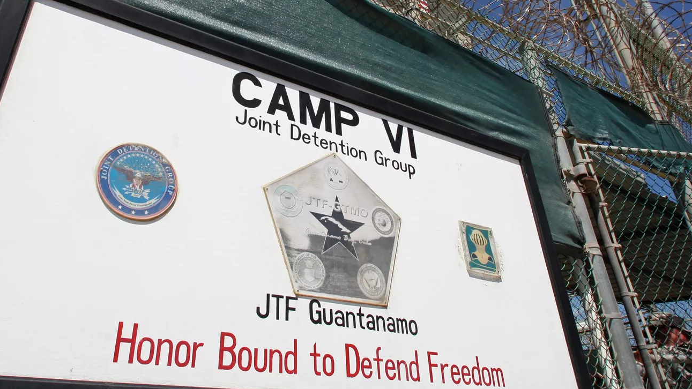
A string stretched from the jtf-gtmo pentagon plaque at <334, 232> to the circular seal at <136, 181> would measure 0.77 m.
Edge to edge, the jtf-gtmo pentagon plaque at <334, 232> spans 0.60 m.
Between the circular seal at <136, 181> and the jtf-gtmo pentagon plaque at <334, 232>, the greater distance from the camera belongs to the jtf-gtmo pentagon plaque.
Width-wise, the circular seal at <136, 181> comes in at 0.28 m.
